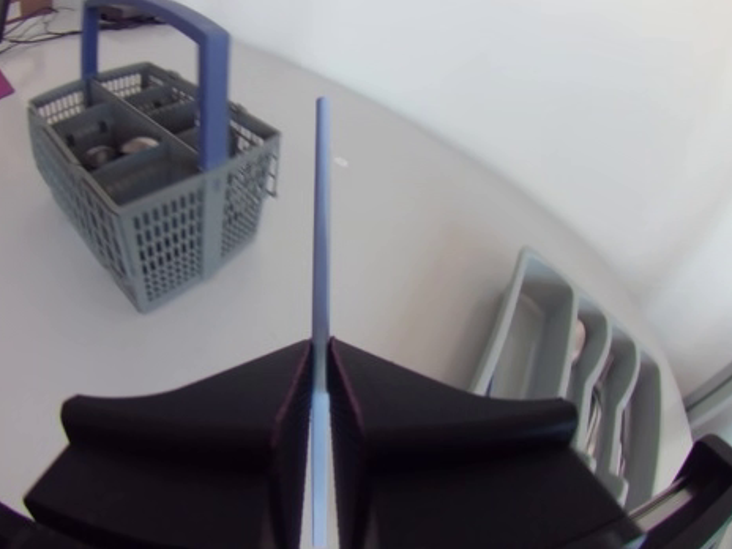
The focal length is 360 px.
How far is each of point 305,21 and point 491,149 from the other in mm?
488

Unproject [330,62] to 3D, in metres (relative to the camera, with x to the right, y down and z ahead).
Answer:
(-0.067, -0.459, 0.679)

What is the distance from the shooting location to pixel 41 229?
0.812ft

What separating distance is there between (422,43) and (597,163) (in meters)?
0.40

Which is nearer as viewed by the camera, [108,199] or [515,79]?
[108,199]

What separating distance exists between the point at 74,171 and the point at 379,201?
35.2 centimetres

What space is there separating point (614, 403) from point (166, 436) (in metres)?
0.47

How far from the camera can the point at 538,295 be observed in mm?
407

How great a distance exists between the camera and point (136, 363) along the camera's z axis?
0.22m

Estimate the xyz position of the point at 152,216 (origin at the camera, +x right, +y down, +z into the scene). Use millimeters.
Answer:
(-130, -34, 189)

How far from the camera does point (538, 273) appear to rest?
1.296 feet

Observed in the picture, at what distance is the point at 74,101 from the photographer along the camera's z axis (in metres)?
0.25

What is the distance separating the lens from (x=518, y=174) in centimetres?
64.0

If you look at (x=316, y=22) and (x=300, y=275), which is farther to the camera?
(x=316, y=22)

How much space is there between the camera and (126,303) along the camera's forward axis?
248 millimetres

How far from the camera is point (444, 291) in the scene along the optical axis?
389mm

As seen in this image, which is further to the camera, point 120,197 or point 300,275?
point 300,275
